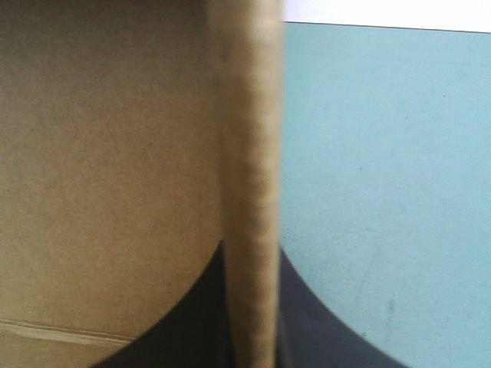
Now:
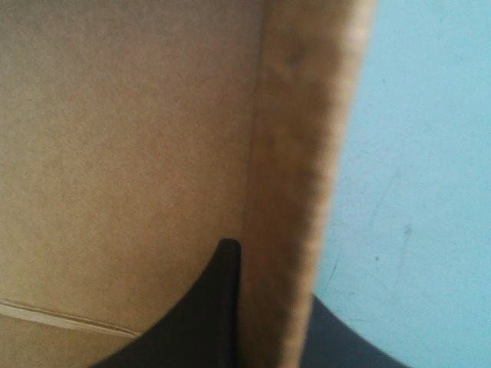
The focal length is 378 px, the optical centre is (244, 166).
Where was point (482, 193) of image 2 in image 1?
[458, 270]
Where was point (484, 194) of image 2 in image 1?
[459, 271]
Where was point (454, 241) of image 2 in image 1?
[435, 316]
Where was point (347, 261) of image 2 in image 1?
hidden
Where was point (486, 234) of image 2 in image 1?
[464, 309]
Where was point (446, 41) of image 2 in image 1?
[413, 135]
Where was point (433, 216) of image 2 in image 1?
[414, 292]
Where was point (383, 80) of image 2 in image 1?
[360, 169]
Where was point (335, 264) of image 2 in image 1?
hidden
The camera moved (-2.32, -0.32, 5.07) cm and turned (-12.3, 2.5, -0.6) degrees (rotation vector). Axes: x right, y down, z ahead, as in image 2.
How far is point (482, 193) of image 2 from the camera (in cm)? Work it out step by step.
Match in image 1: (458, 270)
Lens distortion: small
Without the rotation = (458, 270) rotated by (12.3, -2.5, 0.6) degrees = (429, 187)
Shift in x = 429 − 482 = -53 px
Pixels from centre = 429 − 244 = 185 px
Depth = (focal length × move right − pixels from centre × move ahead) / shift = (378 × (-2.32) − 185 × 5.07) / (-53) = (-876.96 − 937.95) / (-53) = -1814.91 / (-53) = 34.2 cm
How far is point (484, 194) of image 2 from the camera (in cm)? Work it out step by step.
Match in image 1: (459, 271)
Lens distortion: small
Without the rotation = (459, 271) rotated by (12.3, -2.5, 0.6) degrees = (430, 188)
Shift in x = 430 − 484 = -54 px
Pixels from centre = 430 − 244 = 186 px
Depth = (focal length × move right − pixels from centre × move ahead) / shift = (378 × (-2.32) − 186 × 5.07) / (-54) = (-876.96 − 943.02) / (-54) = -1819.98 / (-54) = 33.7 cm
